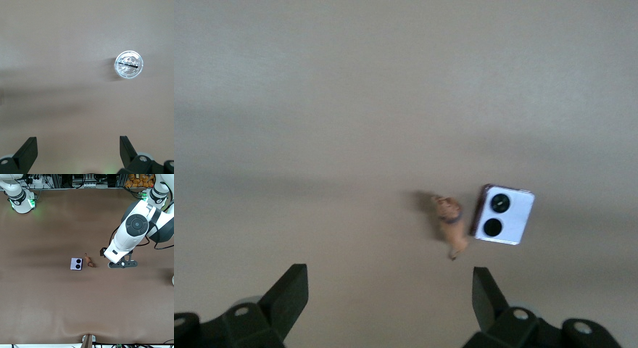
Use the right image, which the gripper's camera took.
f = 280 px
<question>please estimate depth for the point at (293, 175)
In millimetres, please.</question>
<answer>Approx. 397 millimetres.</answer>
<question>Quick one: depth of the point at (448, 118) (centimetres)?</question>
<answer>Approx. 39.4 centimetres.</answer>
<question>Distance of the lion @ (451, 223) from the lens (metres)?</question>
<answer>Approx. 0.367 metres.</answer>
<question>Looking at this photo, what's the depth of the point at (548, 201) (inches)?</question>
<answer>Approx. 17.2 inches.</answer>
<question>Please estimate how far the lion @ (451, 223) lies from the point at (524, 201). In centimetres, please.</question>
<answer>Approx. 13.3 centimetres.</answer>
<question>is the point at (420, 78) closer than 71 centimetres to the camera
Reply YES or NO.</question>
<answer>YES.</answer>
